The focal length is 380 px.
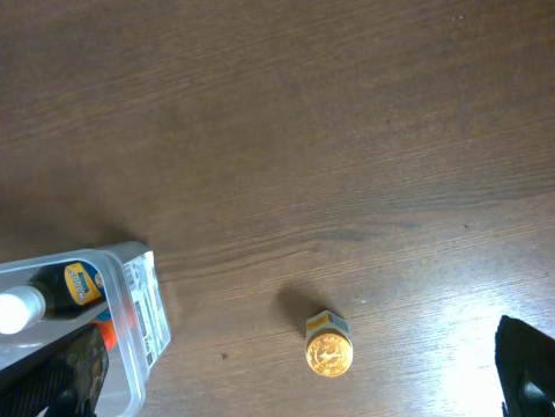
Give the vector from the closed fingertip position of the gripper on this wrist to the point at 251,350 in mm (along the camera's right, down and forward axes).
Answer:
(-28, 106, 279)

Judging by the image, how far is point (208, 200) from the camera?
0.361m

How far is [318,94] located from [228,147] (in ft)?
0.318

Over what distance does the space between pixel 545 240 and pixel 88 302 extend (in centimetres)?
41.7

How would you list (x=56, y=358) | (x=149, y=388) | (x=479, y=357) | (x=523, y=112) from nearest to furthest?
(x=56, y=358) < (x=523, y=112) < (x=479, y=357) < (x=149, y=388)

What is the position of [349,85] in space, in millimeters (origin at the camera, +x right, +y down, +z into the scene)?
(66, -113, 341)

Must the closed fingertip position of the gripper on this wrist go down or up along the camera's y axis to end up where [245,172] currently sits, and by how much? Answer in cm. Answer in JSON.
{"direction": "up", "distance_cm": 6.9}

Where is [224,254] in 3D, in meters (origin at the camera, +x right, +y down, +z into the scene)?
(-0.051, 0.044, 0.365)

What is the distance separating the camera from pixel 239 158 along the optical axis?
355 millimetres

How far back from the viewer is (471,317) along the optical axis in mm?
352

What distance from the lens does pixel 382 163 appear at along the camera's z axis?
1.132 feet

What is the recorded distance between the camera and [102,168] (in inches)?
14.43

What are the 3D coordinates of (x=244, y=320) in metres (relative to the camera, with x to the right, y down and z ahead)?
(-0.032, 0.110, 0.371)

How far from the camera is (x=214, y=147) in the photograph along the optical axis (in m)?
0.356

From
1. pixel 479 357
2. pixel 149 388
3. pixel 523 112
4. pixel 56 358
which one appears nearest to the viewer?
pixel 56 358

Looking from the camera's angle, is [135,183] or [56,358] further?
[135,183]

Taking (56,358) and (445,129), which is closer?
(56,358)

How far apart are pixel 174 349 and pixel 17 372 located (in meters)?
0.332

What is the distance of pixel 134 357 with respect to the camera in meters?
0.280

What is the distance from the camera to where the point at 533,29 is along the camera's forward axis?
1.062 feet

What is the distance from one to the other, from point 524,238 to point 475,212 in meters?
0.051

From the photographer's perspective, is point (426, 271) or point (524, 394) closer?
point (524, 394)

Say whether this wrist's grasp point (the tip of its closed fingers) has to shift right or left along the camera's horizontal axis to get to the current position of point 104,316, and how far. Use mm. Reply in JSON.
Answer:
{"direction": "left", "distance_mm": 147}

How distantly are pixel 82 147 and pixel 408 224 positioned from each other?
1.053 ft

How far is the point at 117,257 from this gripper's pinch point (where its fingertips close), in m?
0.235

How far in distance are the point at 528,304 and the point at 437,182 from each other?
0.145 m

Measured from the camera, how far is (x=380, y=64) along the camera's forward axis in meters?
0.337
